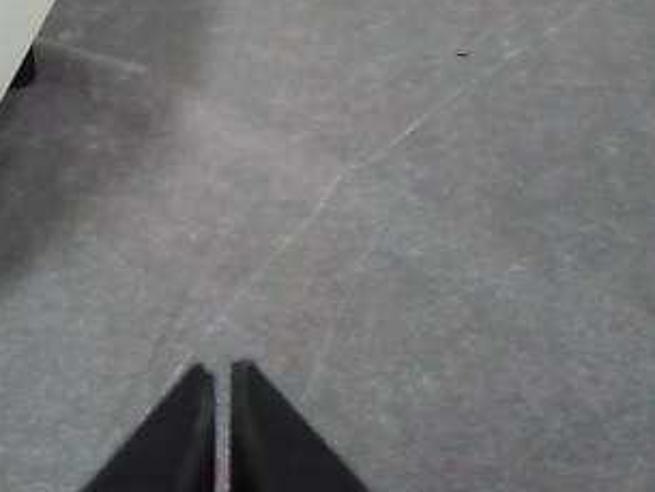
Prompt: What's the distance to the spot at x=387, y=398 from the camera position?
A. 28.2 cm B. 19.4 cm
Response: A. 28.2 cm

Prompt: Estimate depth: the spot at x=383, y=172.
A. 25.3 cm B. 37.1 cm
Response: B. 37.1 cm

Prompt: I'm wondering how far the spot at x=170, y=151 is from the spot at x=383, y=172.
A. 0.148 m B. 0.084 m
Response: B. 0.084 m

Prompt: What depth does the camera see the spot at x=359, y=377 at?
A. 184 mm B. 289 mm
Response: B. 289 mm

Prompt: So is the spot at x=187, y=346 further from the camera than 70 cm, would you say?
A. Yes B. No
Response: B. No

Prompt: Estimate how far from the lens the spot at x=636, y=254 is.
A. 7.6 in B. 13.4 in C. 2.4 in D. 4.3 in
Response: B. 13.4 in

